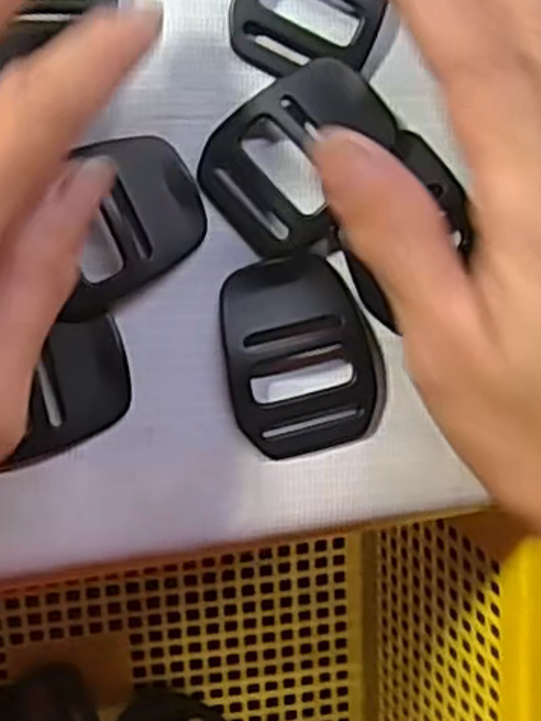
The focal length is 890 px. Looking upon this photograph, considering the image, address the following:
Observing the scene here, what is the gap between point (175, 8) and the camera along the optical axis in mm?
218

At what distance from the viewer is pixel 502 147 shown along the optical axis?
0.184m

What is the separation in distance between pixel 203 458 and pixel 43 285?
0.065 metres

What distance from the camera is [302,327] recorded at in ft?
0.727

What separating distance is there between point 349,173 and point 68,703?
263 mm

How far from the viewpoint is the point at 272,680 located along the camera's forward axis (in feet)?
1.246

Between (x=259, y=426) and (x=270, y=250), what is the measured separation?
0.143ft

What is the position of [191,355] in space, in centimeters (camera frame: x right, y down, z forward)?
(-1.9, -0.1, 22.0)

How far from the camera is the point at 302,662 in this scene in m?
0.380

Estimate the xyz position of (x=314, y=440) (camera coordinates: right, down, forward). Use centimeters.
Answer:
(1.1, 2.0, 22.6)

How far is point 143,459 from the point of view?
8.52 inches

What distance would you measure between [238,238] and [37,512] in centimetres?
8.2

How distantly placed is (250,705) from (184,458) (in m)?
0.202

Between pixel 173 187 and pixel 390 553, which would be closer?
pixel 173 187

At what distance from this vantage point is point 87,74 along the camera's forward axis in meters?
0.168

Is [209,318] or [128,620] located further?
[128,620]

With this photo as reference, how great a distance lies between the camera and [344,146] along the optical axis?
0.190 metres

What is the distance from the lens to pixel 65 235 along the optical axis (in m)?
0.179

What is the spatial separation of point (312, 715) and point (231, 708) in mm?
36

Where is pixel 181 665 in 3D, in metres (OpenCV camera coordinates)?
(-0.036, 0.123, 0.368)

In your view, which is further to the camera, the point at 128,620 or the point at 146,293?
the point at 128,620
